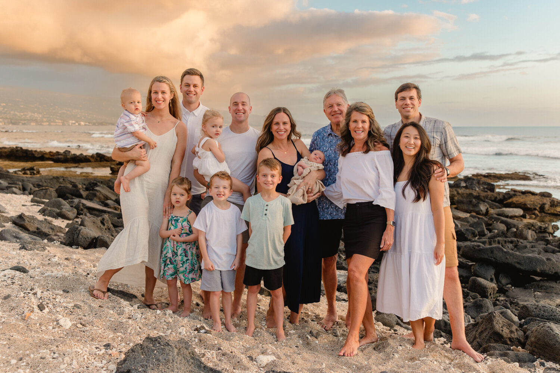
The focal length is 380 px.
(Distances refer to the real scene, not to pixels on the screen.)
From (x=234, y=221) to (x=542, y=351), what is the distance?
352 centimetres

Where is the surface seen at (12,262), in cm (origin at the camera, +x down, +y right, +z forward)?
(97, -338, 483)

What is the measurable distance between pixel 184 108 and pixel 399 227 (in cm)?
308

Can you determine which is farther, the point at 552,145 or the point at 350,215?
the point at 552,145

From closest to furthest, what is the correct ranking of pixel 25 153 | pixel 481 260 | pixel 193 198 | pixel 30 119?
pixel 193 198
pixel 481 260
pixel 25 153
pixel 30 119

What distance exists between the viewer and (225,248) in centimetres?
400

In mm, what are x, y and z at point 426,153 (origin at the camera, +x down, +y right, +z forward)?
(-339, 1503, 3920)

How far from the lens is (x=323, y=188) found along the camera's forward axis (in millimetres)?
4316

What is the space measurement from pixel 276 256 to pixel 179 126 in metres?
1.87

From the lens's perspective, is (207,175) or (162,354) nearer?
(162,354)

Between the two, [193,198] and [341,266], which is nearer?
[193,198]

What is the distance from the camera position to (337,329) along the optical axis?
15.2 ft

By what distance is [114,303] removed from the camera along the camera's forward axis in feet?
13.4

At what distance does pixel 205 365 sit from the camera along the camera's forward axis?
10.0 ft

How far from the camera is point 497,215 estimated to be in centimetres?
1340

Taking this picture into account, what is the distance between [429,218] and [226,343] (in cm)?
233

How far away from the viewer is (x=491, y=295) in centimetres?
681

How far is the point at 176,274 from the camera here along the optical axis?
167 inches

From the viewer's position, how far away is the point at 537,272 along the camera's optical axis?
7133 mm

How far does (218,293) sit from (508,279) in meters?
6.10

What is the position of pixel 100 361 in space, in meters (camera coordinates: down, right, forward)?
(1.34, -1.37, 2.91)

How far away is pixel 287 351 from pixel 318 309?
182cm

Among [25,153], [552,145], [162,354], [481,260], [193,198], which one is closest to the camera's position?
[162,354]
